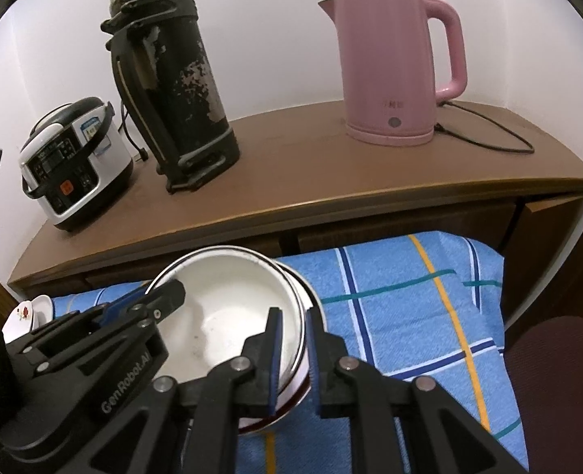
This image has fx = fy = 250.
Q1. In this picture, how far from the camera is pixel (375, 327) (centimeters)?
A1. 18.3 cm

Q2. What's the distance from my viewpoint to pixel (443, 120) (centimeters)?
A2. 36.3 cm

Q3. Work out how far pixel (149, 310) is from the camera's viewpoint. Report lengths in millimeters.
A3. 108 mm

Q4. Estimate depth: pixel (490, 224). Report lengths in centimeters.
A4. 27.0 cm

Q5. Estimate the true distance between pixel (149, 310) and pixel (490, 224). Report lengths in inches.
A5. 15.5 in

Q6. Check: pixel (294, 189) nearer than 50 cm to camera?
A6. yes

